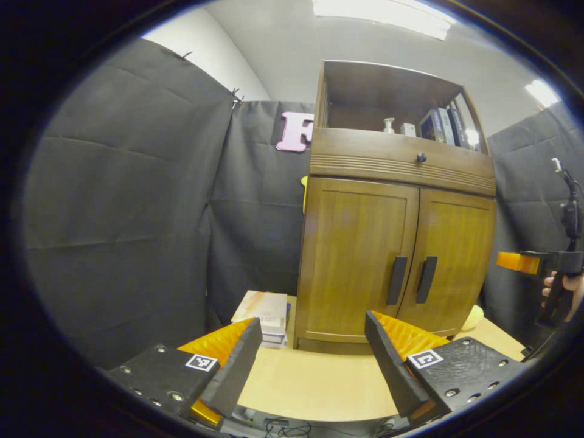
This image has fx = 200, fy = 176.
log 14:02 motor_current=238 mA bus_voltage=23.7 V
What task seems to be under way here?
Possibly opening the wooden cabinet
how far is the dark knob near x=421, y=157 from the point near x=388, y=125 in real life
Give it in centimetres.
34.4 centimetres
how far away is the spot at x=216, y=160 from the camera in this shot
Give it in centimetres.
110.1 centimetres
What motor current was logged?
238 mA
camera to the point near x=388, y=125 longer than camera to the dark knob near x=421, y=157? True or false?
True
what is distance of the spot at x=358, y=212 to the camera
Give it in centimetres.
47.3 centimetres
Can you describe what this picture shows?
A wide-angle view shows a wooden cabinet with an open top compartment on a light table, with dark cloth hung around it and black and orange gripper jaws in front.
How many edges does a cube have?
A cube has twelve edges.
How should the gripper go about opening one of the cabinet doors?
Grip its dark vertical handle firmly and pull the door outward slowly, leaving room for it to swing.
